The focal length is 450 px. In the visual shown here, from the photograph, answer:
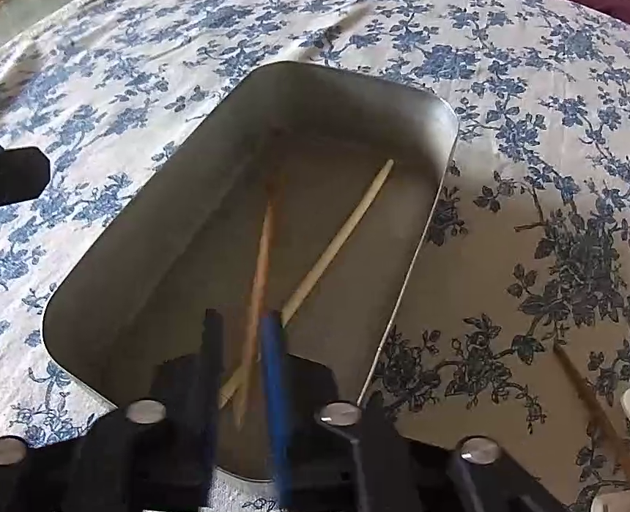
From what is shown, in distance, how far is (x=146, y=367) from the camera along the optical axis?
19.7 cm

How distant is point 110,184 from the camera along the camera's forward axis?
267 millimetres

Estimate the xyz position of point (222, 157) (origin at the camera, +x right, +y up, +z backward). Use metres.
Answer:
(-0.051, 0.054, -0.241)

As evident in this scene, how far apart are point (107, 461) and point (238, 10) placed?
0.462 metres

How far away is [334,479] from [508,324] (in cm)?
16.6

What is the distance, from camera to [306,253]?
0.771 ft

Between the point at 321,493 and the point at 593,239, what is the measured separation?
9.66 inches

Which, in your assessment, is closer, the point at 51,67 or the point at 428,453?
the point at 428,453

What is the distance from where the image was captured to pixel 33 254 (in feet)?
0.765

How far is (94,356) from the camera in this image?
0.609 feet

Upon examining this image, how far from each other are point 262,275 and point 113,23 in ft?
1.259

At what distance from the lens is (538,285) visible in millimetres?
224

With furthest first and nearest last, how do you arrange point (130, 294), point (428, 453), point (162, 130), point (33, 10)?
point (33, 10), point (162, 130), point (130, 294), point (428, 453)

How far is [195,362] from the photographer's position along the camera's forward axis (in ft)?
0.314

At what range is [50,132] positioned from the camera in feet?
0.997

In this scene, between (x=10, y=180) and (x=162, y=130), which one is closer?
(x=10, y=180)

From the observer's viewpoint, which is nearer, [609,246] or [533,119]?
[609,246]

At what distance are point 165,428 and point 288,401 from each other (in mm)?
25

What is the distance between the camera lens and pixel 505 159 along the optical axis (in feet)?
0.915

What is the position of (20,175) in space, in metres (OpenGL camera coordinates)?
(-0.097, 0.026, -0.125)

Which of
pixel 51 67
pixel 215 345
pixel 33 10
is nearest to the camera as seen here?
pixel 215 345

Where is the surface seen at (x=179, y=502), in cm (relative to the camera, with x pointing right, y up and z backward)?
(-2.2, -4.4, -6.9)

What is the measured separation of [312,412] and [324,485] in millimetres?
18
